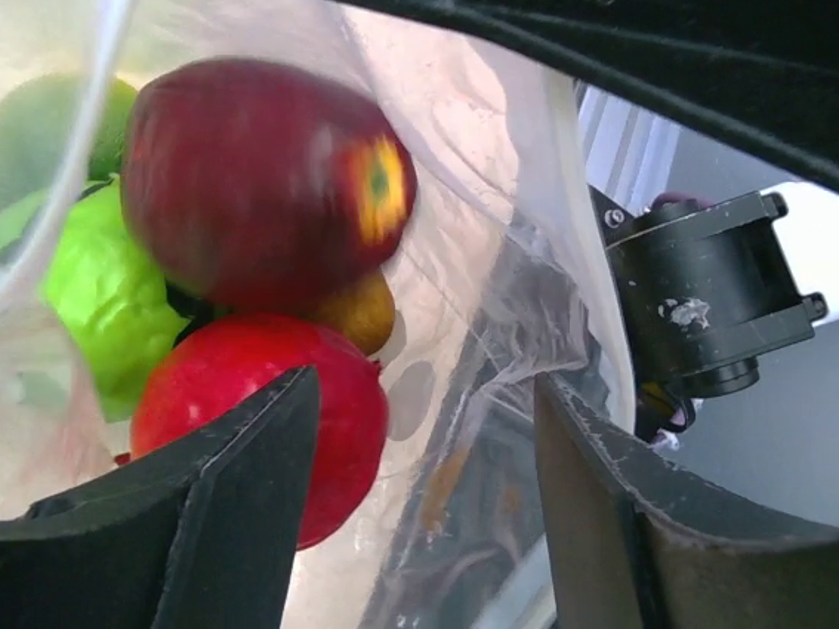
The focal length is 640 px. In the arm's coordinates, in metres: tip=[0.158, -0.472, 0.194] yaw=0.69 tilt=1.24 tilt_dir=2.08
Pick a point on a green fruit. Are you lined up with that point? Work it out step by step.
Green fruit: at (101, 287)
Where the gripper would land if it went straight down: (363, 406)
Offset right in the image ≈ -0.073 m
Offset up in the image ≈ 0.031 m
Image right, in the arm's axes = (cos(yaw), sin(yaw)) = (cos(0.69), sin(0.69)) = (0.771, 0.637)
Image up, in the arm's axes = (-sin(yaw), cos(yaw)) = (-0.637, 0.771)
Move = offset right × image right + offset up × image up = -0.073 × (0.771, 0.637) + 0.031 × (-0.637, 0.771) = (-0.076, -0.023) m
New position = tip + move = (0.158, -0.472) + (-0.076, -0.023) = (0.082, -0.495) m
Distance to move = √((-0.076)² + (-0.023)²) = 0.079 m
Lined up (within 0.02 m)? 0.079 ≥ 0.02, so no
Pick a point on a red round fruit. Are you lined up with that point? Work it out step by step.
Red round fruit: at (246, 348)
Where the gripper would land if it went straight down: (363, 406)
Offset right in the image ≈ -0.033 m
Offset up in the image ≈ 0.015 m
Image right, in the arm's axes = (cos(yaw), sin(yaw)) = (cos(0.69), sin(0.69)) = (0.771, 0.637)
Image up, in the arm's axes = (-sin(yaw), cos(yaw)) = (-0.637, 0.771)
Move = offset right × image right + offset up × image up = -0.033 × (0.771, 0.637) + 0.015 × (-0.637, 0.771) = (-0.035, -0.009) m
New position = tip + move = (0.158, -0.472) + (-0.035, -0.009) = (0.123, -0.481) m
Distance to move = √((-0.035)² + (-0.009)²) = 0.036 m
Lined up (within 0.02 m)? 0.036 ≥ 0.02, so no
